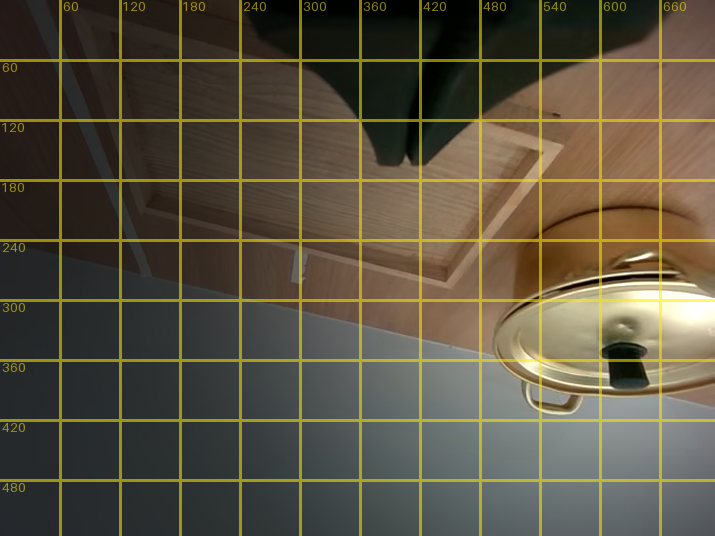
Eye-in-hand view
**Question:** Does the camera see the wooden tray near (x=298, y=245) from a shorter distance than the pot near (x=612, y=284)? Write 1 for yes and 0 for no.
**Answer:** 0

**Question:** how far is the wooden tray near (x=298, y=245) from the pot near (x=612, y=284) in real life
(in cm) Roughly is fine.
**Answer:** 22 centimetres

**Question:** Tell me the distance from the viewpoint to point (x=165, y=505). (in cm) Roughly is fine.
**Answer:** 36 centimetres

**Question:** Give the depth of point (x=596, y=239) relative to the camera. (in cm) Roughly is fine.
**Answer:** 27 centimetres

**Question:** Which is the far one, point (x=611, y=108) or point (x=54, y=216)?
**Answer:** point (x=54, y=216)

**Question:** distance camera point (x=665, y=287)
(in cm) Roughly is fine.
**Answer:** 23 centimetres

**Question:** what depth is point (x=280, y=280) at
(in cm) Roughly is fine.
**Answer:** 44 centimetres

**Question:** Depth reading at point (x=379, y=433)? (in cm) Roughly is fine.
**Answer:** 43 centimetres

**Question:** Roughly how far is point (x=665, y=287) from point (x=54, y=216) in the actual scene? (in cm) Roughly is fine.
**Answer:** 49 centimetres

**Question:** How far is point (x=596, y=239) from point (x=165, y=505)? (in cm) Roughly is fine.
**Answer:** 39 centimetres

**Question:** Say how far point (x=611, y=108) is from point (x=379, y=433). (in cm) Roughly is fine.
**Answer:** 34 centimetres

